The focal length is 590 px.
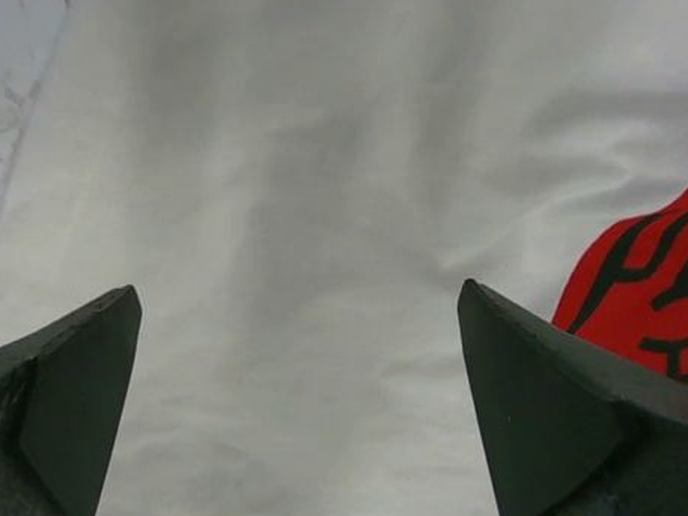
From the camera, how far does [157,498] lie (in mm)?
274

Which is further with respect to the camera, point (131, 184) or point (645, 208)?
point (645, 208)

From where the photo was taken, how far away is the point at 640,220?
24.6 cm

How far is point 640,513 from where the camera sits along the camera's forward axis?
7.4cm

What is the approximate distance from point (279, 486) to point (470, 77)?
0.669 feet

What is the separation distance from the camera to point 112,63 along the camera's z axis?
176 mm

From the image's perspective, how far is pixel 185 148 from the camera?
194 mm

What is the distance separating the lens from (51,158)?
18.7 cm

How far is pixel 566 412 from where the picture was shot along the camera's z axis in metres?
0.092

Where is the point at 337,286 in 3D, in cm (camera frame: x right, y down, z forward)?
(-0.3, 1.1, 23.4)

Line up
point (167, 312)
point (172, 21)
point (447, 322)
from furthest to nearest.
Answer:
point (447, 322) → point (167, 312) → point (172, 21)

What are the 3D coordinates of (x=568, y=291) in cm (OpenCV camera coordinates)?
(9.4, 1.4, 25.7)

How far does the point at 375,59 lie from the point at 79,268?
0.128 m

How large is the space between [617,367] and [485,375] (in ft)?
0.127

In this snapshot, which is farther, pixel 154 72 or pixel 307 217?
pixel 307 217

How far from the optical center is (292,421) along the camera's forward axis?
265 mm

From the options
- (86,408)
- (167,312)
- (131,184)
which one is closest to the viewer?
(86,408)

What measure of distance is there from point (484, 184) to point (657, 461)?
0.162m

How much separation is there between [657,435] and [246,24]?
6.20 inches

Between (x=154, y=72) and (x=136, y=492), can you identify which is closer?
(x=154, y=72)

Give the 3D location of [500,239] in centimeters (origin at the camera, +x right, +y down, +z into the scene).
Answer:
(6.1, -0.7, 23.8)

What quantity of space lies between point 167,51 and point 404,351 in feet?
0.504

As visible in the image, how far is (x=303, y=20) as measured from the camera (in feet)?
0.595
